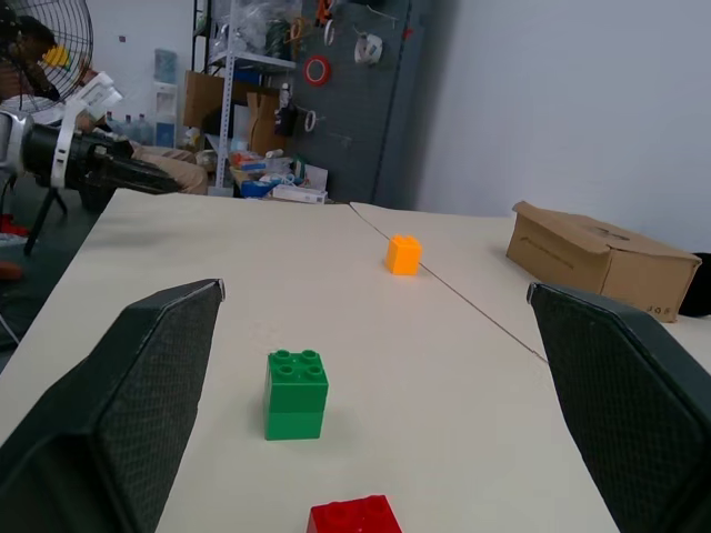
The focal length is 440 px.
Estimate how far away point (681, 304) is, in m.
0.561
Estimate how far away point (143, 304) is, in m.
0.075
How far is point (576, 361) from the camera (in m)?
0.082
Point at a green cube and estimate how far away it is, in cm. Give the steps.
Location: (297, 393)
Opposite edges: (296, 353), (296, 439)
Apparent span = 439 − 353 = 86 px
Physical span ≈ 4.7 cm
Depth = focal length × physical span ÷ apparent span = 440 × 4.7 ÷ 86 = 24.0 cm
